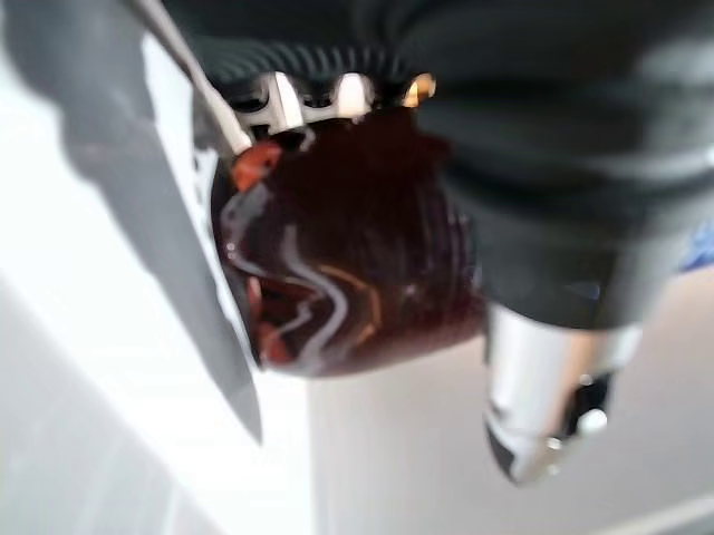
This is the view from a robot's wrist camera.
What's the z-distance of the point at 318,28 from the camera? Approx. 2.5 inches
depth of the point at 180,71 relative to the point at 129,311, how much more Approx. 1.3 inches
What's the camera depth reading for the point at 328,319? Approx. 4.0 inches
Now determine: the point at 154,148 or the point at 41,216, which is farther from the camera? The point at 154,148
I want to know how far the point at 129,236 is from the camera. Approx. 2.5 inches
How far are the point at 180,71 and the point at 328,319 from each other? Approx. 3.1 inches
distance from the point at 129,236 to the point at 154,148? Approx. 1.0 inches
